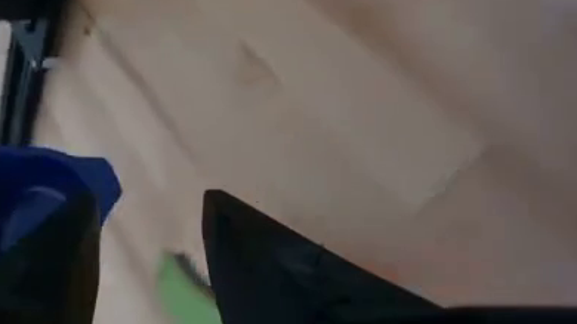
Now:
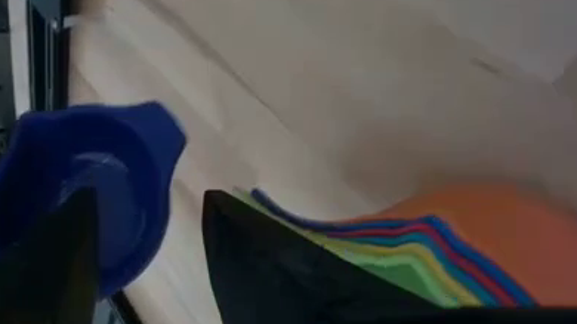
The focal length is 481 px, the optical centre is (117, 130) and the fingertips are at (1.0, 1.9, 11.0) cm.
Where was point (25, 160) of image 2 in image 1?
out of view
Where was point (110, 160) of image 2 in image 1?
[58, 195]
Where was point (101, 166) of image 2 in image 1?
[50, 199]
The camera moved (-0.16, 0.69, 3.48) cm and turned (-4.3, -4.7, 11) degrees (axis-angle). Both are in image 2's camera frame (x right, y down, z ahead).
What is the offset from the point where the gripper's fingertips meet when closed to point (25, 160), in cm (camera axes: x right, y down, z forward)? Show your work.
In image 1: out of view, so can't triangulate
Depth by eye ≈ 13.7 cm
Right of the camera = (x − centre x) × depth / focal length = (25 − 117) × 13.7 / 481 = -2.6 cm
Down from the camera = (y − centre y) × depth / focal length = (160 − 130) × 13.7 / 481 = 0.9 cm
Offset = (right, down, depth) − fingertips = (-2.6, 0.9, 13.7) − (1.0, 1.9, 11.0) = (-3.6, -1.0, 2.7) cm
If I closed now, would that point be between the fingertips? no
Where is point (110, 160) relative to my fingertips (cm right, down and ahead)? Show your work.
In image 1: (58, 195)
Lens distortion: small
Without the rotation = (58, 195) rotated by (4.3, 4.7, -11) degrees = (108, 165)
Shift in y = 165 − 160 = 5 px, too small to triangulate
Depth by eye ≈ 14.0 cm
Right of the camera = (x − centre x) × depth / focal length = (110 − 117) × 14.0 / 481 = -0.2 cm
Down from the camera = (y − centre y) × depth / focal length = (160 − 130) × 14.0 / 481 = 0.9 cm
Offset = (right, down, depth) − fingertips = (-0.2, 0.9, 14.0) − (1.0, 1.9, 11.0) = (-1.2, -1.0, 3.0) cm
If I closed now, would that point be between the fingertips? no
